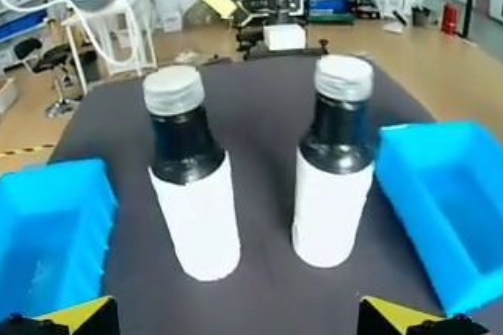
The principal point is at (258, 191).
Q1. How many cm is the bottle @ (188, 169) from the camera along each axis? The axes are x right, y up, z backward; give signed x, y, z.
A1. (-4.4, 1.3, -22.9)

